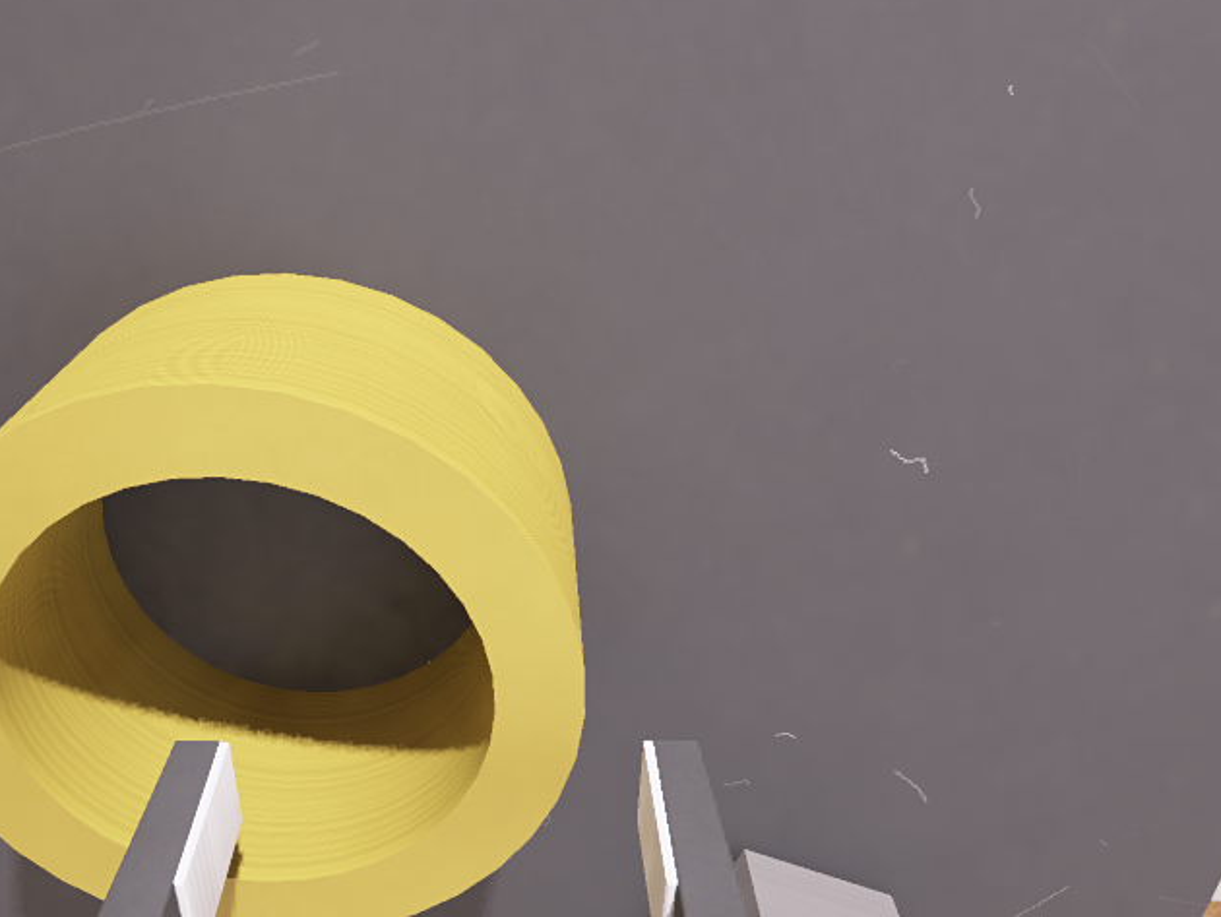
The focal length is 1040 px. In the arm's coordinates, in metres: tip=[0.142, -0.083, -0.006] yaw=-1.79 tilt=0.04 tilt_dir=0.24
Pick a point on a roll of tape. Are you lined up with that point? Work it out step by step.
Roll of tape: pixel (113, 691)
Going straight down, the gripper lands at: (456, 597)
Offset right in the picture ≈ -0.061 m
Offset up in the picture ≈ -0.006 m
Picture right, in the arm's axes = (cos(yaw), sin(yaw)) = (cos(-1.79), sin(-1.79)) = (-0.217, -0.976)
Picture up, in the arm's axes = (-sin(yaw), cos(yaw)) = (0.976, -0.217)
Move = offset right × picture right + offset up × picture up = -0.061 × (-0.217, -0.976) + (-0.006) × (0.976, -0.217) = (0.007, 0.061) m
Target = tip + move = (0.142, -0.083) + (0.007, 0.061) = (0.149, -0.022) m
Length of the move = √(0.007² + 0.061²) = 0.061 m
Lined up (within 0.02 m)? 0.061 ≥ 0.02, so no
